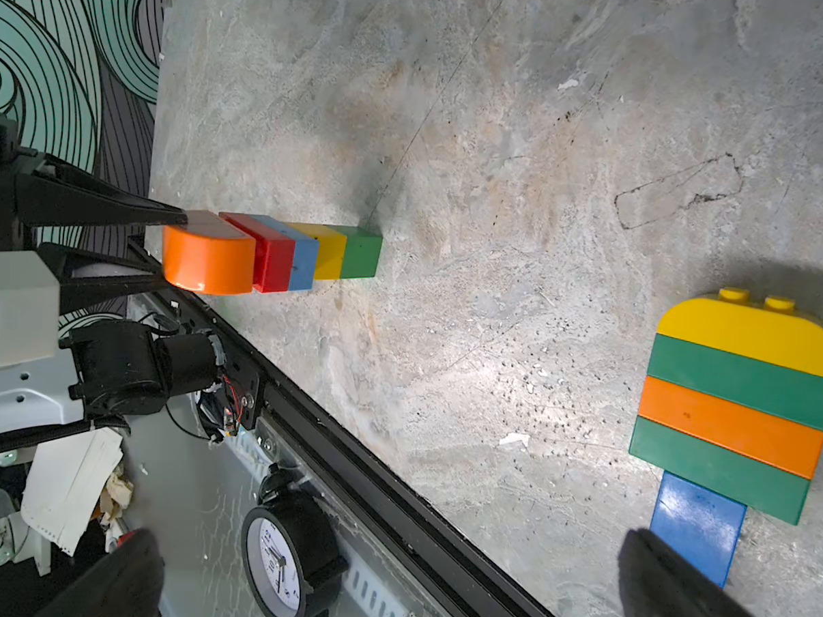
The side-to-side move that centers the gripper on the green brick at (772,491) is 6 inches right.
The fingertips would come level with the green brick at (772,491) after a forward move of 3 inches.
